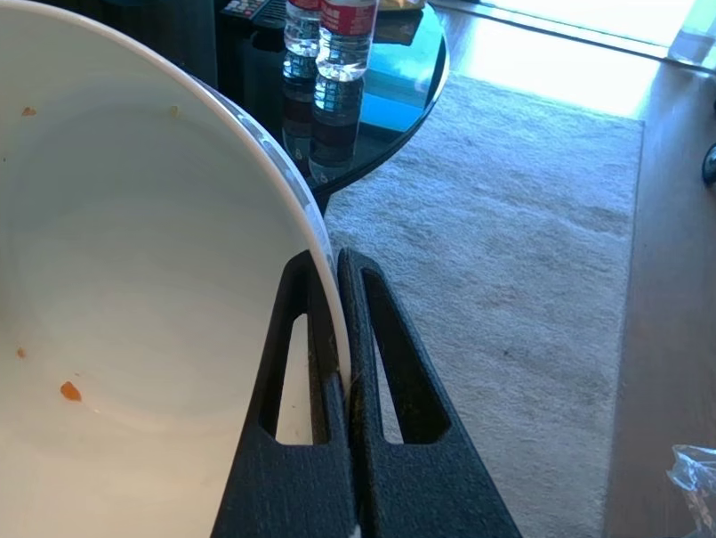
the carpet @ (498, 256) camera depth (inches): 46.0
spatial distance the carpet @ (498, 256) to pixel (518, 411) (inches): 13.5
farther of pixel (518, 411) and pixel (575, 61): pixel (575, 61)
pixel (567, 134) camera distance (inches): 59.2
